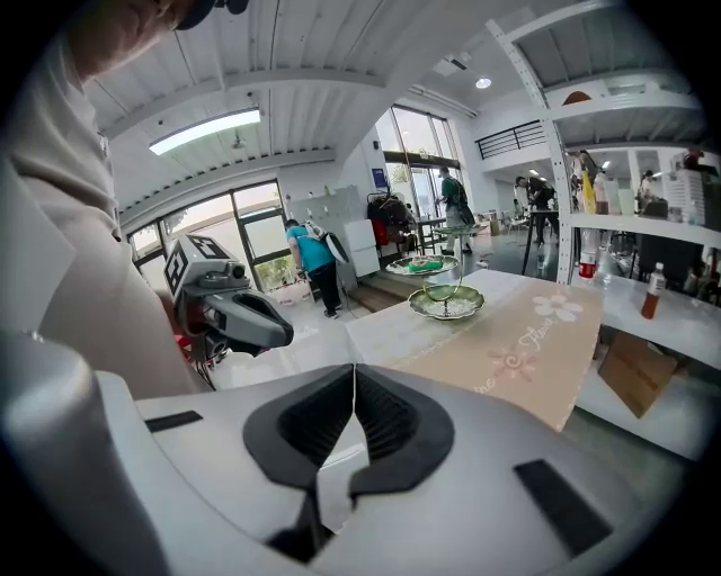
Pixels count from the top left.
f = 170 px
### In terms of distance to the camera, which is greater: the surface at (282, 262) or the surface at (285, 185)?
the surface at (282, 262)

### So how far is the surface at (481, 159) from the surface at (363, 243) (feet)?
19.7 feet

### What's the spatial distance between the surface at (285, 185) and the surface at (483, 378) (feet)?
11.9 feet

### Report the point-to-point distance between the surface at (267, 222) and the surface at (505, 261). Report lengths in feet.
14.2 feet

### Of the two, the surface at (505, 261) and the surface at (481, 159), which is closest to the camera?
the surface at (505, 261)

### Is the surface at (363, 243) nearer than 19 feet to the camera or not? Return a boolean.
true

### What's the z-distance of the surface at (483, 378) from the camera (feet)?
0.9 feet

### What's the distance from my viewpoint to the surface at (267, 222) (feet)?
10.0 feet

